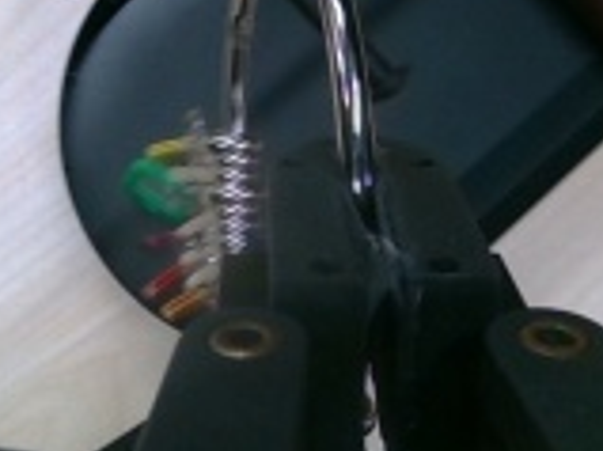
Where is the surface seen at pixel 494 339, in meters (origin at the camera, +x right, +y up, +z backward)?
(0.017, -0.010, -0.075)

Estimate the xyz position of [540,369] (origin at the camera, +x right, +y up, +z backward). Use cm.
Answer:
(2.0, -1.2, -7.1)

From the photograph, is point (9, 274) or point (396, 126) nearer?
point (9, 274)

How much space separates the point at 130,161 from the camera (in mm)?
285

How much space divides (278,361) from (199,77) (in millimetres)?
231

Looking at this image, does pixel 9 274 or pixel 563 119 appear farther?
pixel 563 119

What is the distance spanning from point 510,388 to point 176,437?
0.090 ft

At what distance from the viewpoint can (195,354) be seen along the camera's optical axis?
2.80 inches

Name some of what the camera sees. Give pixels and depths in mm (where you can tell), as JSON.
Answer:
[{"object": "black oval tray", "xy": [494, 62], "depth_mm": 319}, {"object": "silver key ring", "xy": [339, 24]}]

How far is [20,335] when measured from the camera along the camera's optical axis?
0.278 metres

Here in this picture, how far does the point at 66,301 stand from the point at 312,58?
0.123m

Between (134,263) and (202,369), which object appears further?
(134,263)

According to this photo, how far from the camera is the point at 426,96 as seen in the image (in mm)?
312

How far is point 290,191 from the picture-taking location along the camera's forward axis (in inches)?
4.07

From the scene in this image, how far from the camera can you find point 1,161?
27.6 centimetres

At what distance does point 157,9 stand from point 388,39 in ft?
0.287

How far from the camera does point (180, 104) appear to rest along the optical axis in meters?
0.289

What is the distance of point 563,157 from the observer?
322mm
